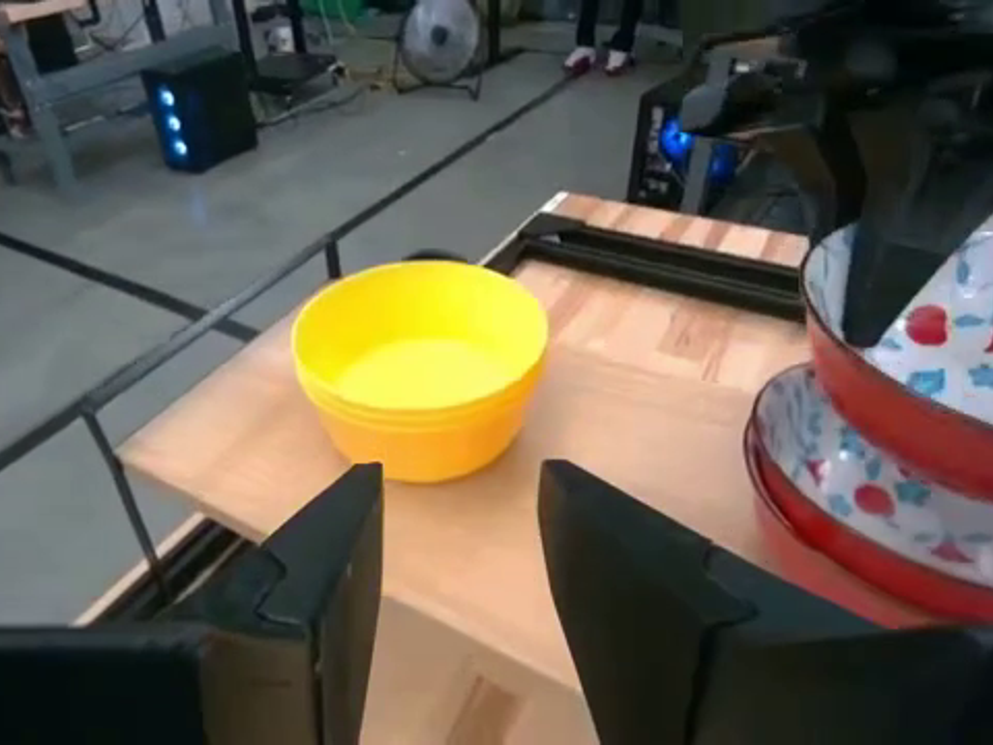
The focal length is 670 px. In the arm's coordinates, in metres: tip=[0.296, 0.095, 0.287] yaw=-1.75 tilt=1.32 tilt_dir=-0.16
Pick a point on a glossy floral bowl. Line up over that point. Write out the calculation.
Glossy floral bowl: pixel (973, 441)
Where the gripper would land: below the picture
Offset right in the picture ≈ 0.128 m
Offset up in the picture ≈ 0.049 m
Picture right, in the arm's axes = (cos(yaw), sin(yaw)) = (cos(-1.75), sin(-1.75)) = (-0.178, -0.984)
Picture up, in the arm's axes = (-sin(yaw), cos(yaw)) = (0.984, -0.178)
Move = offset right × picture right + offset up × picture up = 0.128 × (-0.178, -0.984) + 0.049 × (0.984, -0.178) = (0.025, -0.135) m
Target = tip + move = (0.296, 0.095) + (0.025, -0.135) = (0.321, -0.040) m
Length of the move = √(0.025² + (-0.135)²) = 0.137 m
Lined up before moving (within 0.02 m)? 0.137 ≥ 0.02, so no
